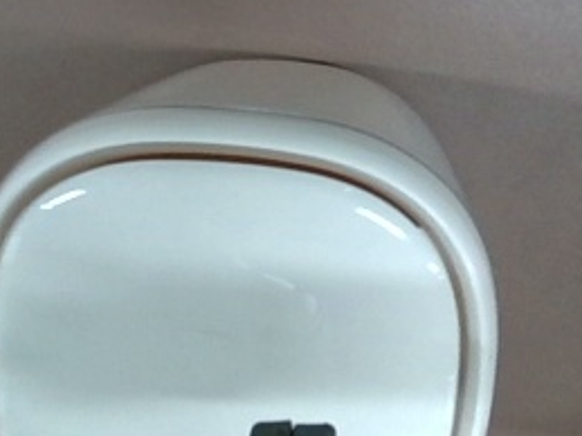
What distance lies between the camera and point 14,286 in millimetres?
215

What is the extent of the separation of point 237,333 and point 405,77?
0.473 ft

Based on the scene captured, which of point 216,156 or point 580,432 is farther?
point 580,432

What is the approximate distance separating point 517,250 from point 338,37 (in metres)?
0.109

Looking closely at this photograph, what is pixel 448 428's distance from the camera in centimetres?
21.5

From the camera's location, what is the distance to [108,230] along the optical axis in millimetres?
208

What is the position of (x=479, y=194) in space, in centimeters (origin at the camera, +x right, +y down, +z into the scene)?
(7.3, -0.9, 33.0)

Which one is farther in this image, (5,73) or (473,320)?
(5,73)

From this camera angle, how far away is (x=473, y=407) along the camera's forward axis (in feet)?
0.700

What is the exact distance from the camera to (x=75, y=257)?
8.31 inches

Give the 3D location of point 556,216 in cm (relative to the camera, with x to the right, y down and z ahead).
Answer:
(10.3, 0.0, 32.9)

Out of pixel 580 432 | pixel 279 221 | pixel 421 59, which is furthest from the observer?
pixel 580 432

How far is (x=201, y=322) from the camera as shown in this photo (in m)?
0.213

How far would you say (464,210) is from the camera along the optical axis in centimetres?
20.8

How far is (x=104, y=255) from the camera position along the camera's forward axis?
0.210 metres

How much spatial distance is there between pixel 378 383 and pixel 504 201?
0.139 metres

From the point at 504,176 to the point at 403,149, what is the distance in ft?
0.407

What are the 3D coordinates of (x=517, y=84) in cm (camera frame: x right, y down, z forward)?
(8.4, -5.0, 31.4)

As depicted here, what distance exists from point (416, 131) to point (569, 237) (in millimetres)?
93

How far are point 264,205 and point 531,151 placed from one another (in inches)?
6.13

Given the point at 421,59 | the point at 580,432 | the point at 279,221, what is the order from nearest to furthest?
the point at 279,221, the point at 421,59, the point at 580,432

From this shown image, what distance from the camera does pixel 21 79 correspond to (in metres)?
0.336

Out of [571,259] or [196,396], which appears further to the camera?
[571,259]
